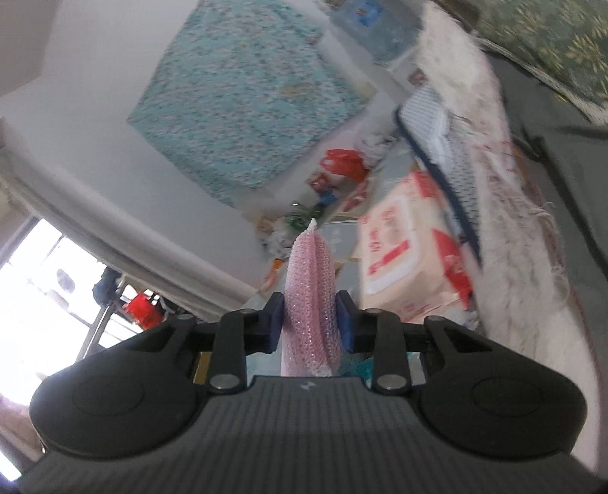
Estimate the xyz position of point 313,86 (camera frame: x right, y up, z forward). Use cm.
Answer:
(3.0, 84.4, 153.5)

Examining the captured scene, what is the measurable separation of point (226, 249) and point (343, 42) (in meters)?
1.509

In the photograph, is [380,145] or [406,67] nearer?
[406,67]

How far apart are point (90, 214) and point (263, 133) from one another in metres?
1.312

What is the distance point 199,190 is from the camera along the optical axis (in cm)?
202.2

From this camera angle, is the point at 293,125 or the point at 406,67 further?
the point at 293,125

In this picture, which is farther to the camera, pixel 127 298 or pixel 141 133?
pixel 127 298

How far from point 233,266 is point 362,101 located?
132.9 cm

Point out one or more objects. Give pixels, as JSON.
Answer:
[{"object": "tissue pack", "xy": [410, 251]}, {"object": "pink mesh-covered sponge", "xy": [310, 304]}]

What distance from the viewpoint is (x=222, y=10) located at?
1.238 meters

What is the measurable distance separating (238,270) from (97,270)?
1951mm

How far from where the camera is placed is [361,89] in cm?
153.0

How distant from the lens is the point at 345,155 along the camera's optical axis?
5.447 feet

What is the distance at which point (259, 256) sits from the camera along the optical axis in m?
2.037

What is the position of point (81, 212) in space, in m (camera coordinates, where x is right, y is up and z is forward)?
(-1.527, 0.108, 1.463)

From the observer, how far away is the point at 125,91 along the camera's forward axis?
1.551 metres

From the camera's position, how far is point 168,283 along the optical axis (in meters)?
1.745

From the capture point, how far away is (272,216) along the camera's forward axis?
2139 millimetres
